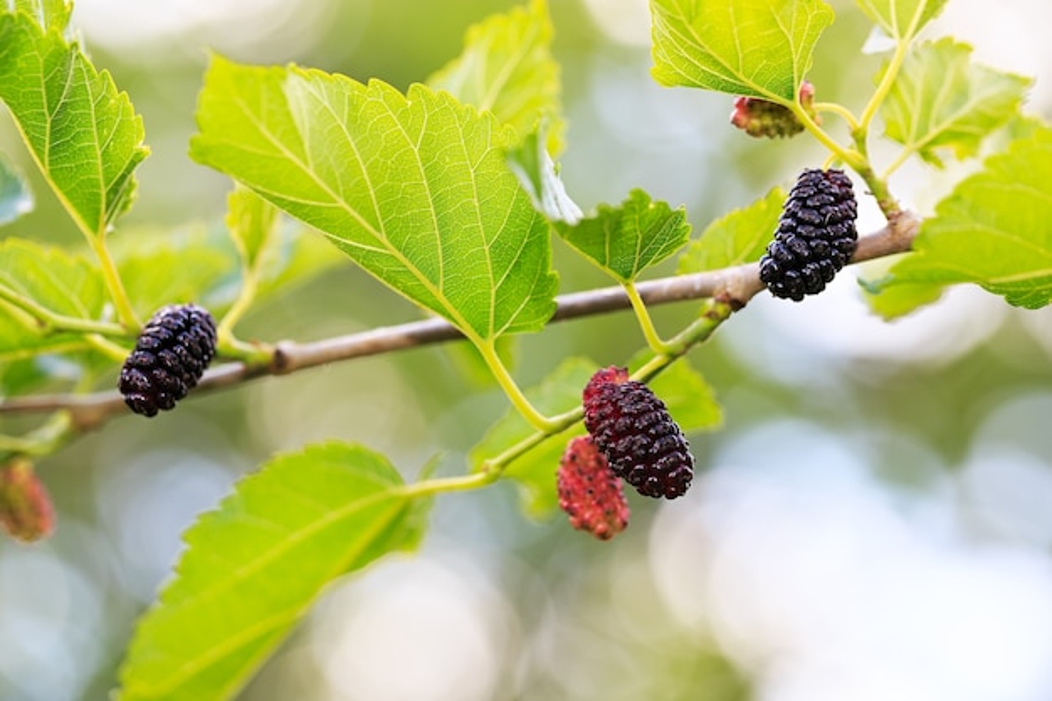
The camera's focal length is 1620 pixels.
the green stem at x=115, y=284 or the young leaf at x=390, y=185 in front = the young leaf
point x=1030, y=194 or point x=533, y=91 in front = point x=1030, y=194
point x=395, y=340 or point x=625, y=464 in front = point x=625, y=464
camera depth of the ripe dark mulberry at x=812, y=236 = 23.3 cm
